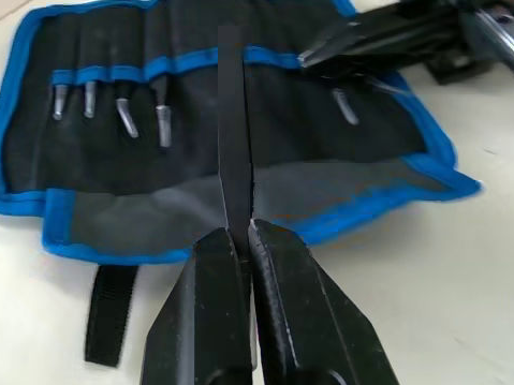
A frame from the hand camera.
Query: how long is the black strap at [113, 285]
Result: I'd guess 3.6 centimeters.
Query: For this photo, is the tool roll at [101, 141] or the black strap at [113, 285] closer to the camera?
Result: That's the black strap.
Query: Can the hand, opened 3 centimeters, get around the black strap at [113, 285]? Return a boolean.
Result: true
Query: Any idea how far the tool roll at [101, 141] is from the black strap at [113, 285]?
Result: About 7.5 centimeters apart.
